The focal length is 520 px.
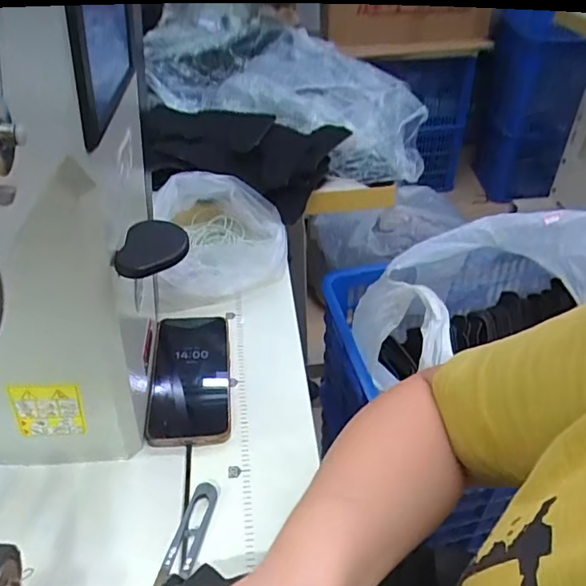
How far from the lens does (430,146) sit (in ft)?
6.512

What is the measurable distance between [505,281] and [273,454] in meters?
0.698

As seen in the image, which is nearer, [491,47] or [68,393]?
[68,393]

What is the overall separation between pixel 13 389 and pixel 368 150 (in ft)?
1.807

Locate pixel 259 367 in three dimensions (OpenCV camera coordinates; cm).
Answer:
(-3.4, 7.7, 53.6)

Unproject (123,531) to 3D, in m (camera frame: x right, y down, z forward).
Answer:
(-0.132, 0.187, 0.404)

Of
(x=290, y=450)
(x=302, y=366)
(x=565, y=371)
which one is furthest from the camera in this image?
(x=302, y=366)

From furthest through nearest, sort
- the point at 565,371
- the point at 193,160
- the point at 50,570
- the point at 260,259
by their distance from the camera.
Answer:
the point at 193,160
the point at 260,259
the point at 50,570
the point at 565,371

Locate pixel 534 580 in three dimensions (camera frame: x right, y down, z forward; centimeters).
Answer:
(9.5, 11.4, 20.5)

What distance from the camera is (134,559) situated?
0.389 meters

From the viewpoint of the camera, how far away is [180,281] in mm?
583

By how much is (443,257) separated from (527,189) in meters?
1.678

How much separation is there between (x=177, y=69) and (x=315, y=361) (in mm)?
764

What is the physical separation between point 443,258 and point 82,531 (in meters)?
0.684

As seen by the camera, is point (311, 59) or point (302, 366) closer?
point (302, 366)

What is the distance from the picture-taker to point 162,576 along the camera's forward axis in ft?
1.235

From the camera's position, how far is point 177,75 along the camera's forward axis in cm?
86.8

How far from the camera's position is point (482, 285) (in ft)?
3.282

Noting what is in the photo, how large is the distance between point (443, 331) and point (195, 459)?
12.05 inches

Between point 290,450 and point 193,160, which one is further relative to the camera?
point 193,160

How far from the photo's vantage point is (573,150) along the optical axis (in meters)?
1.677

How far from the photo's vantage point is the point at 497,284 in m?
0.999

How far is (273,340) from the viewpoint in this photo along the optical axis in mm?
566
